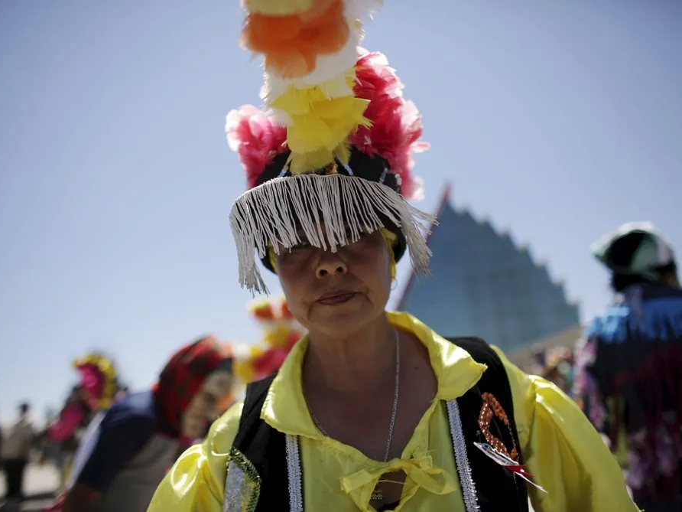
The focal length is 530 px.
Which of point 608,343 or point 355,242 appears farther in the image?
point 608,343

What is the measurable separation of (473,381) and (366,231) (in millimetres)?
606

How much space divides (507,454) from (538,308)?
567 inches

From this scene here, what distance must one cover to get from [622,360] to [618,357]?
0.10 ft

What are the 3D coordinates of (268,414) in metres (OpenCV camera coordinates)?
(-0.24, 0.53, 1.78)

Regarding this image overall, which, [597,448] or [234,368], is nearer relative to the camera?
[597,448]

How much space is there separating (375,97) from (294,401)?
1.09 metres

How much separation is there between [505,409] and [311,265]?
0.79m

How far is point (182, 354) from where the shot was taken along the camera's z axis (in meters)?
3.87

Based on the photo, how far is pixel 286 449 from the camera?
5.65ft

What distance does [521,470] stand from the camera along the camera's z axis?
1575 millimetres

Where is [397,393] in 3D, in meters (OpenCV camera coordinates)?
(0.20, 0.49, 1.86)

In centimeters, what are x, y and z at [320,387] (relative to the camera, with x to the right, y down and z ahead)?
(-8, 49, 196)

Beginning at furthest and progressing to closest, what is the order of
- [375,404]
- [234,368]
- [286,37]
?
[234,368] → [375,404] → [286,37]

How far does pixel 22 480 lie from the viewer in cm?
1035

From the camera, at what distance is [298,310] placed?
1775 millimetres

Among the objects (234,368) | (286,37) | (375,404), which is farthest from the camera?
(234,368)

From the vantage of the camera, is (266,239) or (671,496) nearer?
(266,239)

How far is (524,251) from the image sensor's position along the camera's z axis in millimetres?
15874

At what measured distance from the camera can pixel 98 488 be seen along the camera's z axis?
291 centimetres

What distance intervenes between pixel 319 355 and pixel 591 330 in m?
1.99

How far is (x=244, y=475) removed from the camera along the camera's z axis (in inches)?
65.4

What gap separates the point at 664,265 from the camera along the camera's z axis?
10.3 ft
